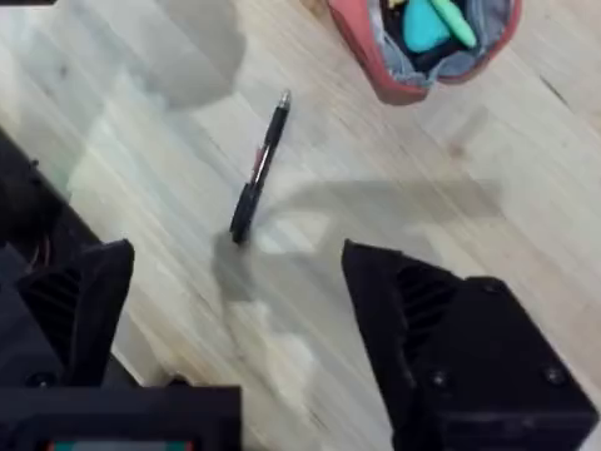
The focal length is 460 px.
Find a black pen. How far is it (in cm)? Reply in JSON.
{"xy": [259, 165], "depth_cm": 41.2}
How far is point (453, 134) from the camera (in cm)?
38.3
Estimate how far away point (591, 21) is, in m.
0.356
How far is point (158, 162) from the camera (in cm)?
43.8
